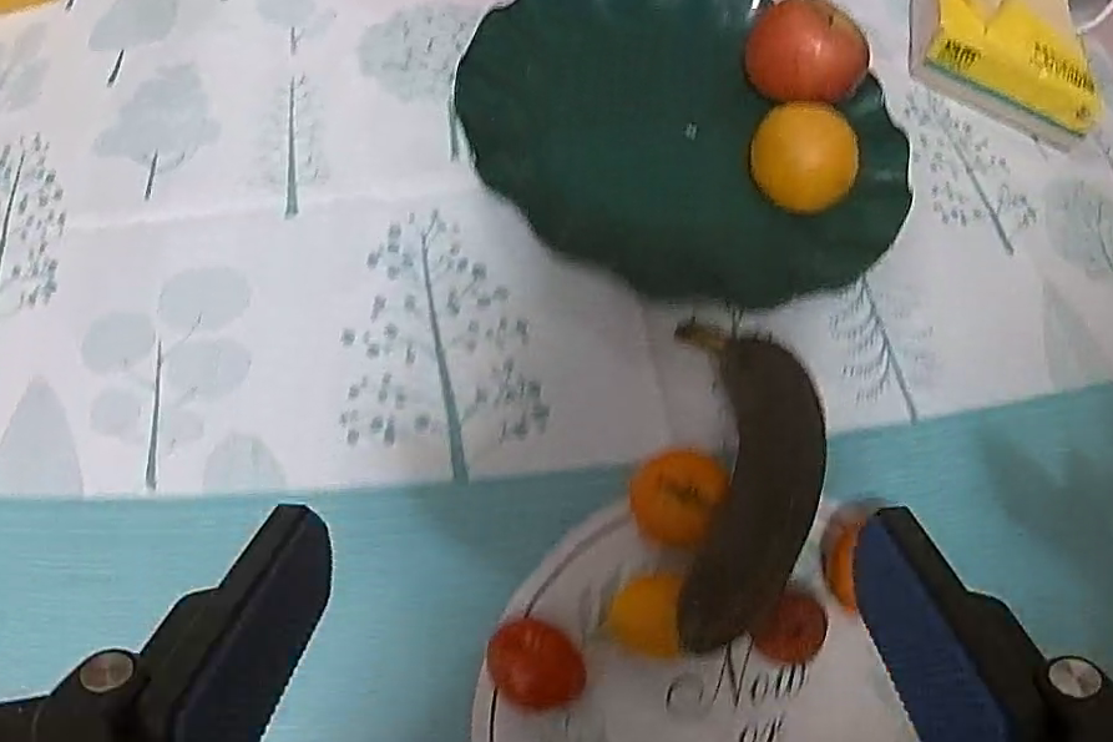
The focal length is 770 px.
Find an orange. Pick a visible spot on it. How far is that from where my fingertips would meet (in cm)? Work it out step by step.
Where the fingertips would meet: at (580, 514), depth ≈ 13.1 cm
Orange: at (805, 146), depth ≈ 34.8 cm
Ahead = object depth - fingertip depth = 34.8 - 13.1 = 21.7 cm
Right of the fingertips ≈ 10.7 cm
Down from the fingertips ≈ -11.4 cm
Straight-line distance = sqrt(ahead^2 + right^2 + down^2) = sqrt(21.7^2 + 10.7^2 + (-11.4)^2) = 26.7 cm
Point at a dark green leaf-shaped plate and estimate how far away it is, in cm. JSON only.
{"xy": [611, 112], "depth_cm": 39.4}
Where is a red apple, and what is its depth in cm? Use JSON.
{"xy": [805, 51], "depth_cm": 37.8}
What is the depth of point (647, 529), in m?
0.28
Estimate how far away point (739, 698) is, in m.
0.26
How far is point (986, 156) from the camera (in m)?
0.44
